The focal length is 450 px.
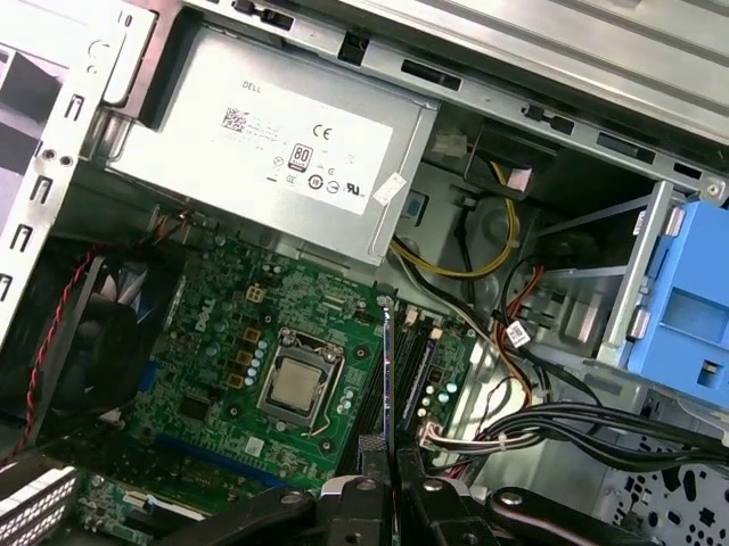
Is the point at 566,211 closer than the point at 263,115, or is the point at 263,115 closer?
the point at 263,115

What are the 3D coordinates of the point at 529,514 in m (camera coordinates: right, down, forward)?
(0.036, 0.052, 0.098)

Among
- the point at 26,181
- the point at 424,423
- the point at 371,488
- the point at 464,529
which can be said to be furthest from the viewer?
the point at 424,423

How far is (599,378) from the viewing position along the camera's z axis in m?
0.30

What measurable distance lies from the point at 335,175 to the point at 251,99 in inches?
2.05

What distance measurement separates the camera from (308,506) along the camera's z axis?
10.0 cm

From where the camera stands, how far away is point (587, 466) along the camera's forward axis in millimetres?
352

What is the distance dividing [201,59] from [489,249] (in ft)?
0.80

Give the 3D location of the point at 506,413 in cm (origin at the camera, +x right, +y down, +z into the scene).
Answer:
(11.3, 10.7, 35.4)

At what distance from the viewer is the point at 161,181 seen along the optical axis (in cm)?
20.5

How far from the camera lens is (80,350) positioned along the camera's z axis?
223 millimetres

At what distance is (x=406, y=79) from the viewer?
19.6 cm

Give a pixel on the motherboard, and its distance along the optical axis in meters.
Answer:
(216,331), 0.336 meters

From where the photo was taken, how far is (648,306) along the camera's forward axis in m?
0.20

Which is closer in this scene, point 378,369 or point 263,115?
point 263,115

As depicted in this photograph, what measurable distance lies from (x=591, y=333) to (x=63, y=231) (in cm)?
35.4

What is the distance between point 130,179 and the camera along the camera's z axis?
0.723ft

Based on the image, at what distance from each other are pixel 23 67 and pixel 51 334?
24.7cm
